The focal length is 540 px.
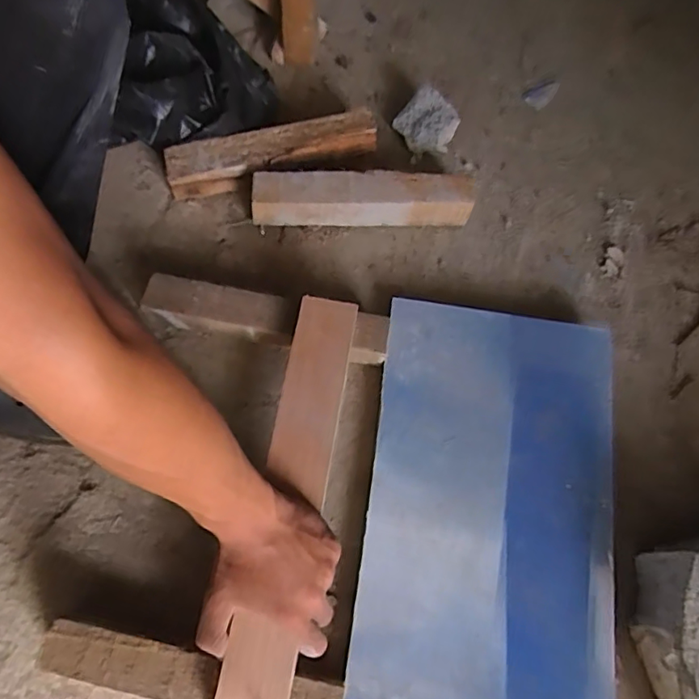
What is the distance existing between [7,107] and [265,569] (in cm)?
34.4

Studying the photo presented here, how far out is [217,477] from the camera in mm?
326

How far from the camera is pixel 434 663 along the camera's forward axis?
45.8 cm

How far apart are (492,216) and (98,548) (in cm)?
54.5

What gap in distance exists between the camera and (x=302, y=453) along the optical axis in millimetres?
470

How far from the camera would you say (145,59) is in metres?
0.533

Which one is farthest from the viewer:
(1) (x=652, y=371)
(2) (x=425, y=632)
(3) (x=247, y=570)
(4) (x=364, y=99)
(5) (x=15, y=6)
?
(4) (x=364, y=99)

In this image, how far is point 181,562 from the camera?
0.497m

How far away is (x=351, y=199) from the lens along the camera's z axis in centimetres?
57.8

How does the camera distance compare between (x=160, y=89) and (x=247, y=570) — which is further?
(x=160, y=89)

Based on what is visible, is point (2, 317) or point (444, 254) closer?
point (2, 317)

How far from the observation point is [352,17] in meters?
0.736

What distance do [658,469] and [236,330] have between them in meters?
0.444

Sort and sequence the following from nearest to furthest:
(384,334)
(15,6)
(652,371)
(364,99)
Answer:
(15,6) < (384,334) < (652,371) < (364,99)

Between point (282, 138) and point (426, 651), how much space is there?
1.752 feet

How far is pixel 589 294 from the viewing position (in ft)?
2.025

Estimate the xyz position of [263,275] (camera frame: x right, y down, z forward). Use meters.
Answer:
(-0.098, -0.083, 0.590)

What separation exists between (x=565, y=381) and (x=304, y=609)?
12.79 inches

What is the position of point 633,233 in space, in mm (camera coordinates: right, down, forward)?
(325, -135, 646)

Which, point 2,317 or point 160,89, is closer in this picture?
point 2,317

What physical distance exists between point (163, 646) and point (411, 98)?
0.632 metres

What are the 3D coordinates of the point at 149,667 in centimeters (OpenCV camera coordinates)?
(-16.4, 25.9, 42.9)

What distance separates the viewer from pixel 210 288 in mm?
539
